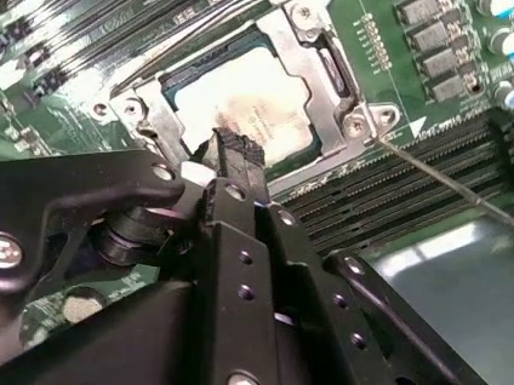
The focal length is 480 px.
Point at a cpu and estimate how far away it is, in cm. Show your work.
Pixel: (278, 98)
Endpoints: (188, 145), (306, 86)
Size in the image = √((306 - 188)² + (145 - 86)²) = 132 px
Real size ≈ 4.8 cm
Depth = focal length · real size / size in the image = 480 · 4.8 / 132 = 17.5 cm
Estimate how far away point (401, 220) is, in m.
0.203
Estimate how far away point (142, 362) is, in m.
0.068
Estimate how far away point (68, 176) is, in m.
0.092
